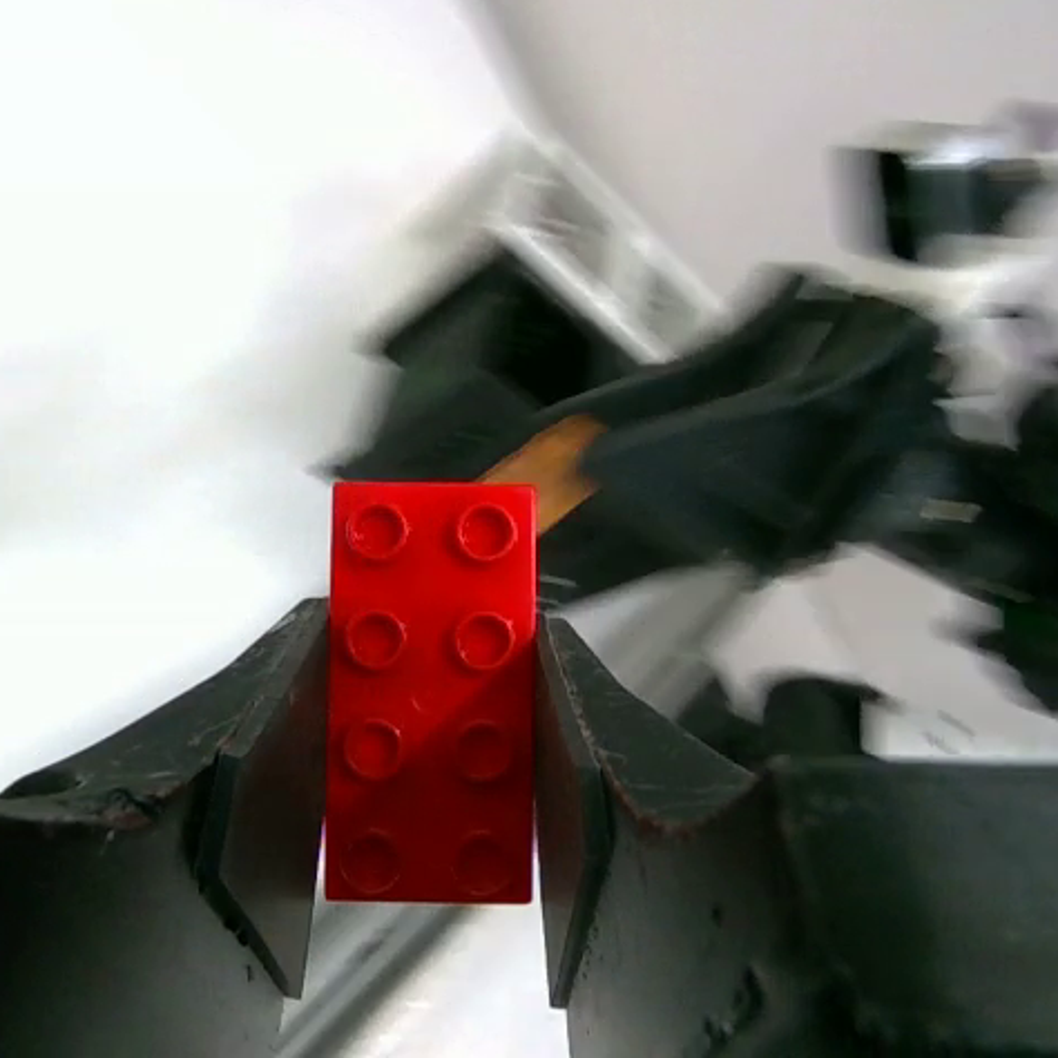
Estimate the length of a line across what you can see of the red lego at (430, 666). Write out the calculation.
Actual span ≈ 6.2 cm
Edges: (427, 900), (434, 483)
Span in the image = √((434 - 427)² + (900 - 483)²) = 417 px
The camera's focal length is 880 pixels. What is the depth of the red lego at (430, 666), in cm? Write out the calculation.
Distance = focal length × actual span / span in the image = 880 × 6.2 / 417 = 13.1 cm
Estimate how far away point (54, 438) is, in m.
0.41
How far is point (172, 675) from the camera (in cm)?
41.2
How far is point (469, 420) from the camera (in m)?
0.44
